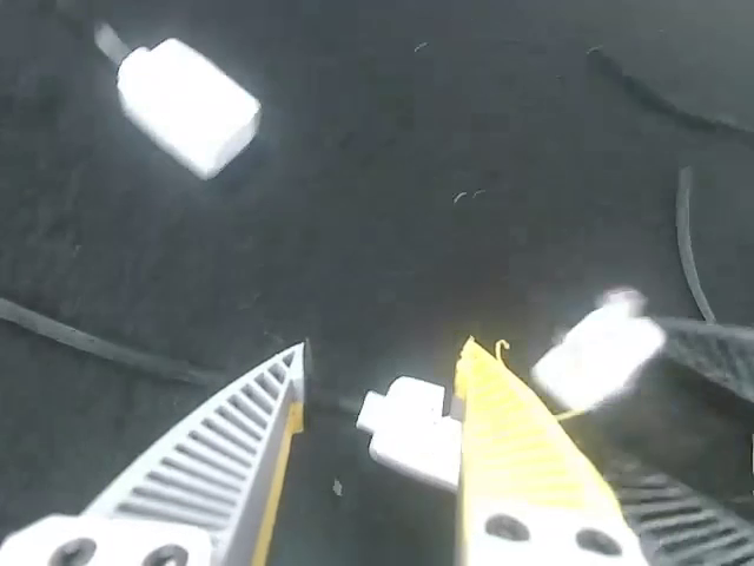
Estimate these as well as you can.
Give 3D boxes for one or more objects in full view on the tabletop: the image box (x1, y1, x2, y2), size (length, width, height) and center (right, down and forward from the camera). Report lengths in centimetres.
white plastic connector: [118, 39, 260, 179]; [6.0, 4.0, 2.0]; [-7.6, -7.2, 21.6] cm

